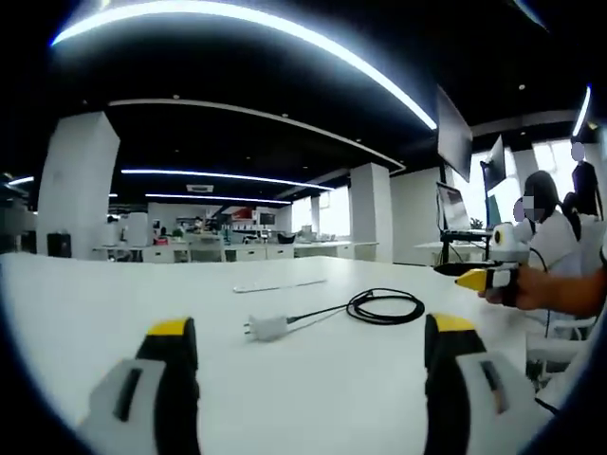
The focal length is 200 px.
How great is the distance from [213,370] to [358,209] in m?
4.88

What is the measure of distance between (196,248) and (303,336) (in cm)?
202.2

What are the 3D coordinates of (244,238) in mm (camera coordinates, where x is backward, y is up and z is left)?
(-6210, -385, 2038)

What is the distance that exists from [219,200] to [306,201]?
9.707ft

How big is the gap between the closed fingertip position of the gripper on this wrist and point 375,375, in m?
0.14

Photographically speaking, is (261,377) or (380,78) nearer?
(261,377)

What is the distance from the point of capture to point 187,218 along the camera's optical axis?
586.3cm

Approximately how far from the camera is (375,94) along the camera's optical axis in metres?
2.34

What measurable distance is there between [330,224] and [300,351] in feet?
19.92

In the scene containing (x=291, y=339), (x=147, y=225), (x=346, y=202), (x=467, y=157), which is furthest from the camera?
(x=346, y=202)

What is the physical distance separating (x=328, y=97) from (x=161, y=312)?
306.7cm

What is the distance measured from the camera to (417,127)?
303.3 centimetres

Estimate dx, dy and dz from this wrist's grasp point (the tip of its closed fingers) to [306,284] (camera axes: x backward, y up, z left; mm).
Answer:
(-458, -125, 0)

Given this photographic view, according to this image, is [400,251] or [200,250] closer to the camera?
[200,250]

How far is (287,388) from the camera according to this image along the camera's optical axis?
0.487ft

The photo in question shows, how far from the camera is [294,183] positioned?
229.23 inches

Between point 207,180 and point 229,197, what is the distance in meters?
1.03

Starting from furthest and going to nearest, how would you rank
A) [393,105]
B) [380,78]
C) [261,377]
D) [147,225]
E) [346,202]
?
[346,202] > [393,105] > [147,225] > [380,78] > [261,377]

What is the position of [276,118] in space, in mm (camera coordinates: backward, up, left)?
(-2731, 1668, 479)

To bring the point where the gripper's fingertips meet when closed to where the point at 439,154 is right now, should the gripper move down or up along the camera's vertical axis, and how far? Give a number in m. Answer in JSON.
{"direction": "up", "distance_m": 0.346}

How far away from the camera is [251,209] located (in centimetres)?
624.5

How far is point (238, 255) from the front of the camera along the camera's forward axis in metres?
2.36

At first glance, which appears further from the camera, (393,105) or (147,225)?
(393,105)

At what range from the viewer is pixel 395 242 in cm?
525.5

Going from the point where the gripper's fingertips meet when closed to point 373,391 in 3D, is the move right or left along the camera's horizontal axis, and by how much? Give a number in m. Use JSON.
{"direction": "right", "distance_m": 0.066}

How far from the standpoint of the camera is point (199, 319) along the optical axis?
292 mm

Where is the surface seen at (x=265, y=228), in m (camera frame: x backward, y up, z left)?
(-5.881, -0.074, 1.268)
